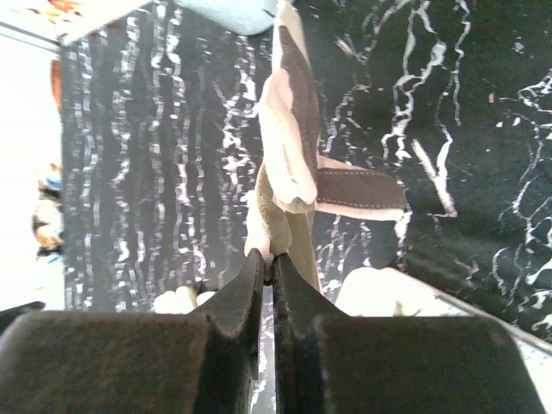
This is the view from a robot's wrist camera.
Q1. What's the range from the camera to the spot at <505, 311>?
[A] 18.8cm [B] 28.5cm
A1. [B]

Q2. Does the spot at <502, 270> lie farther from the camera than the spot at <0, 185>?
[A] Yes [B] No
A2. [B]

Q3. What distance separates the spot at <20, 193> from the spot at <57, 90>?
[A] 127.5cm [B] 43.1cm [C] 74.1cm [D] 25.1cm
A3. [D]

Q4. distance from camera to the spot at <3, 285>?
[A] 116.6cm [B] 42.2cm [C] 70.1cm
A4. [C]

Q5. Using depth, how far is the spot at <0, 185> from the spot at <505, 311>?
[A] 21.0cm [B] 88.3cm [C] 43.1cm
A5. [B]

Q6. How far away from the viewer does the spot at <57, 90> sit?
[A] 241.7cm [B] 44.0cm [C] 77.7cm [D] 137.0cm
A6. [C]

